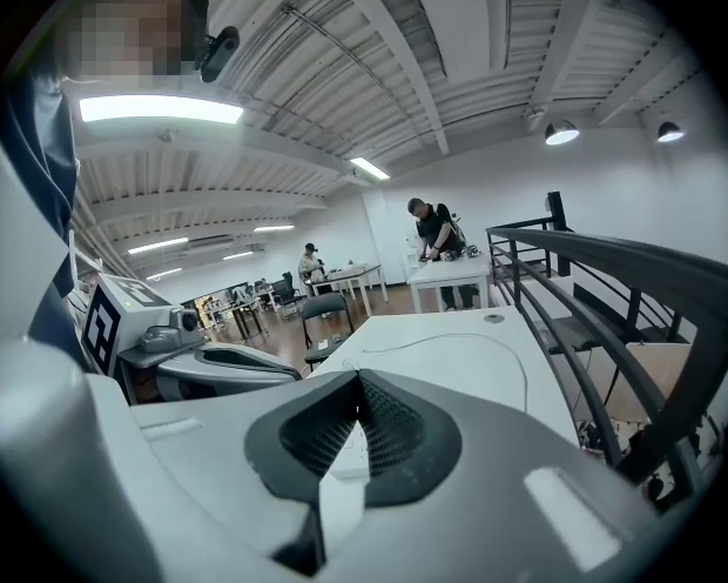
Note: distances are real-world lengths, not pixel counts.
distance between the spot at (410, 280) and the spot at (339, 319): 2.22 metres
depth reading for the spot at (265, 132): 1.49 metres
closest to lens, the spot at (287, 228) or the spot at (410, 280): the spot at (410, 280)
the spot at (289, 253) range from camera: 5.15 metres
the spot at (337, 173) distance from viewpoint: 2.74 metres
the spot at (455, 232) range from camera: 1.72 metres
Distance (the spot at (289, 253), the spot at (337, 173)): 3.17 metres
real distance the spot at (265, 132) to the spot at (287, 228): 3.63 metres
